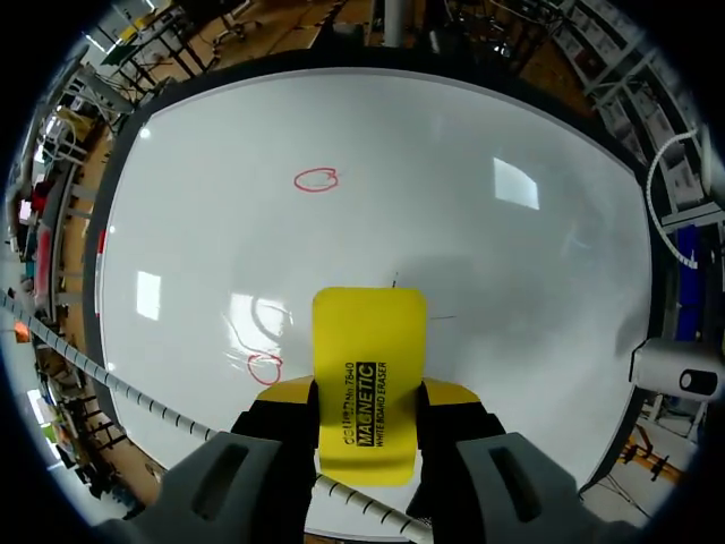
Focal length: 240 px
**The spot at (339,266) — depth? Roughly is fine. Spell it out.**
nineteen centimetres

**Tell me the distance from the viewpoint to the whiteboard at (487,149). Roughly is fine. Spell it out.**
nineteen centimetres

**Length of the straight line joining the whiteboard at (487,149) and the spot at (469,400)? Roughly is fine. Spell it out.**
twenty-two centimetres

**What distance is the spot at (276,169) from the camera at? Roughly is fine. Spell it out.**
nineteen centimetres

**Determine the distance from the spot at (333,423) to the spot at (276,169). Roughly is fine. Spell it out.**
twenty centimetres

